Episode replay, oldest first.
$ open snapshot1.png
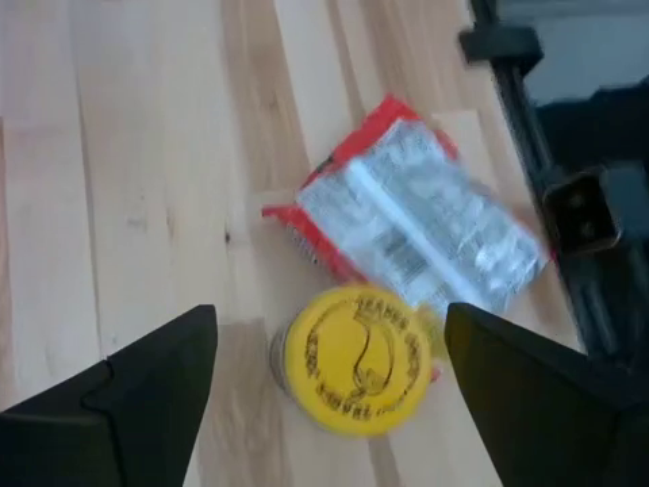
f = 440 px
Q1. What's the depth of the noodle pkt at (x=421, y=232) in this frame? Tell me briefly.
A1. Around 23.6 cm.

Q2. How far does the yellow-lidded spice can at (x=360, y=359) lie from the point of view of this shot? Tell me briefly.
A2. Around 14.0 cm.

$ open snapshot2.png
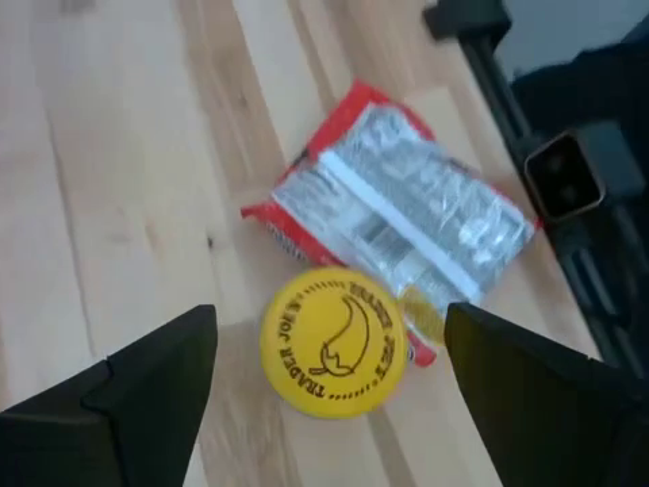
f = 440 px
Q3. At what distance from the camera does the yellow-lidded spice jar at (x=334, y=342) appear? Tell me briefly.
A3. Maybe 13.9 cm.

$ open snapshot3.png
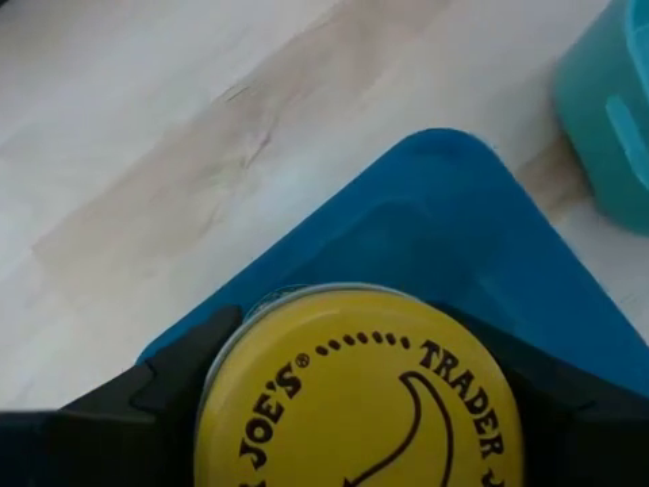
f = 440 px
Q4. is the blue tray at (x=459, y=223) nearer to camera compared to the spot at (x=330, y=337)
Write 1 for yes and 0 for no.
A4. 0

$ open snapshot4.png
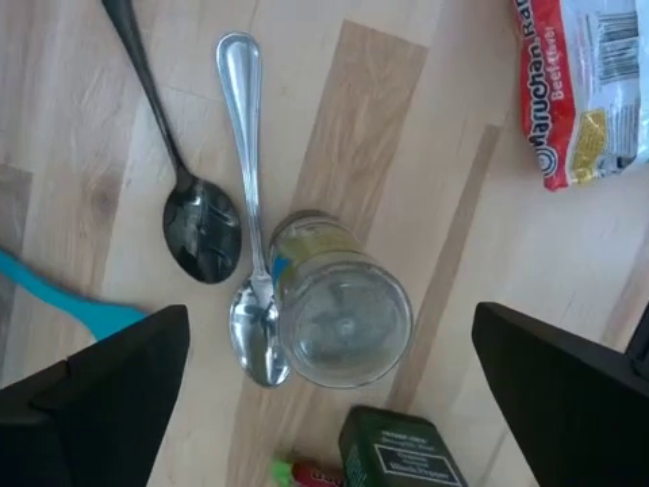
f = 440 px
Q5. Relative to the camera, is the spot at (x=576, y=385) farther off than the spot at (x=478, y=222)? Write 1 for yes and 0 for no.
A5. 0

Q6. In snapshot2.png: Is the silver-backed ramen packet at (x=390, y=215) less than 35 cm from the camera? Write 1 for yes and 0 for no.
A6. 1

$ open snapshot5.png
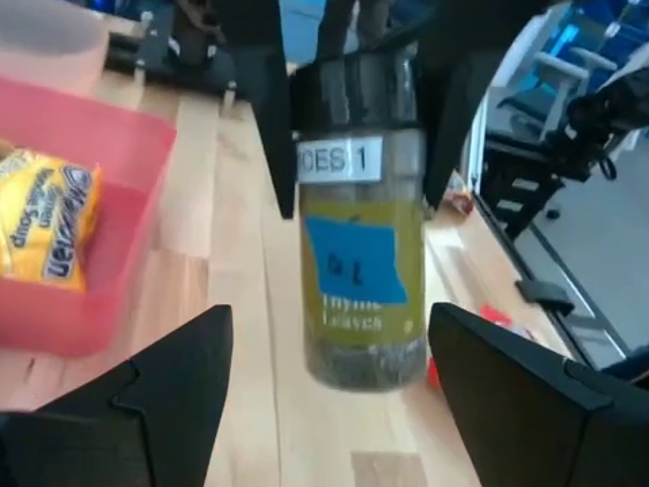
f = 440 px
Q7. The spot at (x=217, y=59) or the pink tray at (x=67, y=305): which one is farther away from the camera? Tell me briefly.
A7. The spot at (x=217, y=59) is the farther one.

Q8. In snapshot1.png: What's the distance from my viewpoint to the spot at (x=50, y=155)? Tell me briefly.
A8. Close to 25.0 cm.

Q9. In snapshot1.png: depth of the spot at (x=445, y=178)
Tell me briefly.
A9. About 25.5 cm from the camera.

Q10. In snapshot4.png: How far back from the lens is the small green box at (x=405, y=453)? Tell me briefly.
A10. Close to 23.9 cm.

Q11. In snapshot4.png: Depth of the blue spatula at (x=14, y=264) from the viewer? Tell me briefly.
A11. Looks like 21.6 cm.

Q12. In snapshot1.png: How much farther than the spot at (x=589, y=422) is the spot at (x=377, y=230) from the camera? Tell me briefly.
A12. Around 16.9 cm, I think.

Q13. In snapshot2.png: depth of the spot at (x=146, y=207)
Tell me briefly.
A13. I'd estimate 25.4 cm.

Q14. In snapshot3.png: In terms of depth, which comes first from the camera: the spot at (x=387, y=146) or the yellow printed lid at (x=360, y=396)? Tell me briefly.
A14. I'd say the yellow printed lid at (x=360, y=396).

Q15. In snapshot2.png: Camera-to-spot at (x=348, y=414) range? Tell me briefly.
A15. Roughly 13.5 cm from the viewpoint.

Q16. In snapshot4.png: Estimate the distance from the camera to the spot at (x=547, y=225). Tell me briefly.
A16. It's about 26.0 cm away.

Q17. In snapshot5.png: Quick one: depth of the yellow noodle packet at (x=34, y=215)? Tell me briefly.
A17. Approximately 25.1 cm.

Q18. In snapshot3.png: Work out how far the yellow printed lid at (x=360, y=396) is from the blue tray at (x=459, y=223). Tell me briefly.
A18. Roughly 8.1 cm in a straight line.

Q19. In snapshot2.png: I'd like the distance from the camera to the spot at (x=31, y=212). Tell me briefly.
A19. 24.5 cm or so.

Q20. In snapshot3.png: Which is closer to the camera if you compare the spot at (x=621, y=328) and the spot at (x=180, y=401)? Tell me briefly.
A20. The spot at (x=180, y=401) is nearer the lens.

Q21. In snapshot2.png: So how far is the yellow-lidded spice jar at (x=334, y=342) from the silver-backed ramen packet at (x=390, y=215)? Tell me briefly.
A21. I'd say 10.8 cm.

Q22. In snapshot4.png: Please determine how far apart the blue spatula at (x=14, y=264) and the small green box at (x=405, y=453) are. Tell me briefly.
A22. Approximately 23.0 cm.

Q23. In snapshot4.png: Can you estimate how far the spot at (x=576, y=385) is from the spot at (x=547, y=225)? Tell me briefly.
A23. Approximately 20.6 cm.

